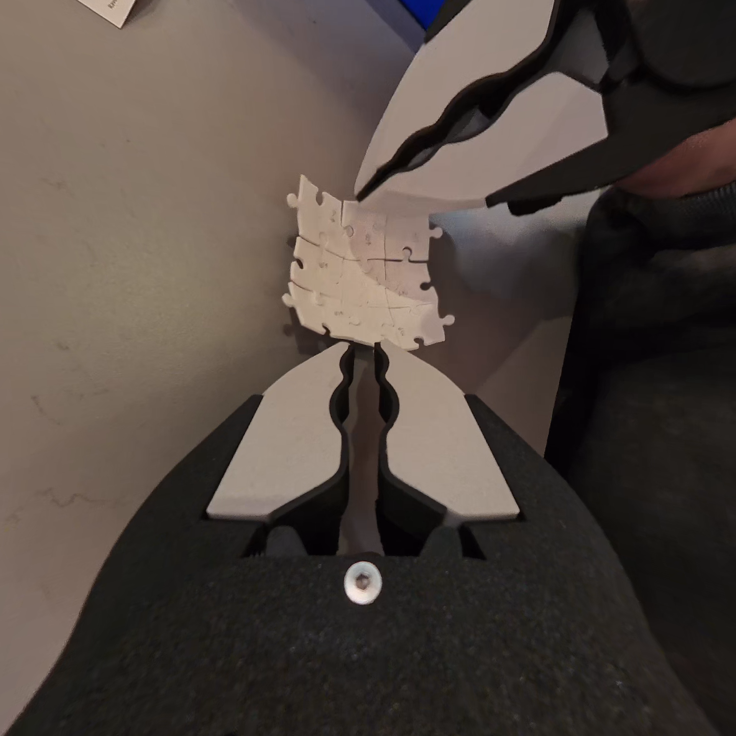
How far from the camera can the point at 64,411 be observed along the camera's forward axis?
0.109m

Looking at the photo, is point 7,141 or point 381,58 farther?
point 381,58

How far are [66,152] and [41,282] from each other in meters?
0.054

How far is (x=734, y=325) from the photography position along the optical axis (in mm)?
190

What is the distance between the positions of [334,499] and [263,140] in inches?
6.93

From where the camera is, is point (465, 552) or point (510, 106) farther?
point (510, 106)

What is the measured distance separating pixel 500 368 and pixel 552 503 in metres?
0.153

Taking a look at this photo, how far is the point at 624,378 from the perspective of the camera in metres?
0.235

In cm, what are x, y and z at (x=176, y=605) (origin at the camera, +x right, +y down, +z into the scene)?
(-2.9, 3.6, 4.7)

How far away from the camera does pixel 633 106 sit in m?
0.098

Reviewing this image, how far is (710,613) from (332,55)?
356 mm

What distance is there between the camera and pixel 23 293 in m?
0.109

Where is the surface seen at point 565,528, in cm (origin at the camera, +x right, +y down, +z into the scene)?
(3.8, 3.1, 6.0)

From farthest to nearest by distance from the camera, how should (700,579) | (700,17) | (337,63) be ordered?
(337,63) → (700,579) → (700,17)

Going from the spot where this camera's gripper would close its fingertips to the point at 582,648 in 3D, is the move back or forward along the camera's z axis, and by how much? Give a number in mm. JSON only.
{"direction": "back", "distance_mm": 101}

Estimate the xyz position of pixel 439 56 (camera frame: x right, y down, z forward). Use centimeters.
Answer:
(2.6, -11.3, 11.2)

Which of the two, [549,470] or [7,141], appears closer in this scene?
[549,470]

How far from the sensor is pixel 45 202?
115mm

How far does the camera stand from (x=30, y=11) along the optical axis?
122mm

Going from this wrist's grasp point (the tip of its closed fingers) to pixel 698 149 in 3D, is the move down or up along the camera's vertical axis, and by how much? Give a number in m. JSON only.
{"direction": "up", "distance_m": 0.082}

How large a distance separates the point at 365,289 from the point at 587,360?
210 millimetres

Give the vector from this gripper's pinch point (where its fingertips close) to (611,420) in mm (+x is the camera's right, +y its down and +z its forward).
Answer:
(178, 48, 81)

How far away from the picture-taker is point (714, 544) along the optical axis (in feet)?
0.510

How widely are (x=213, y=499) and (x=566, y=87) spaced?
159 mm

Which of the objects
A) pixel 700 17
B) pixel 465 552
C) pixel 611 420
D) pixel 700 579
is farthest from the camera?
pixel 611 420

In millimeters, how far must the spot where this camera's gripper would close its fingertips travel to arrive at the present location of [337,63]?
179

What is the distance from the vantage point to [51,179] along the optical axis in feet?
0.384
